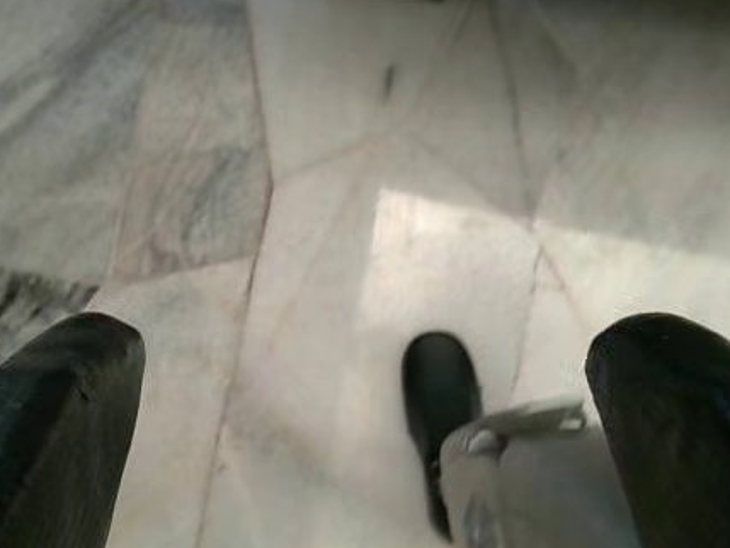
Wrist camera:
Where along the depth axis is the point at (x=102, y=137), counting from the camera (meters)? 0.669m
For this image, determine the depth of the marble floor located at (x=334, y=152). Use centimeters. 66.3cm
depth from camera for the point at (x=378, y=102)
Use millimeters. 665mm
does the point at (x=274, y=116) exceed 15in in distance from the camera yes
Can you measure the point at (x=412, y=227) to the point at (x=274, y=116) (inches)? 6.6in
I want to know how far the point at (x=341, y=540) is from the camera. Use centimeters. 64.4cm
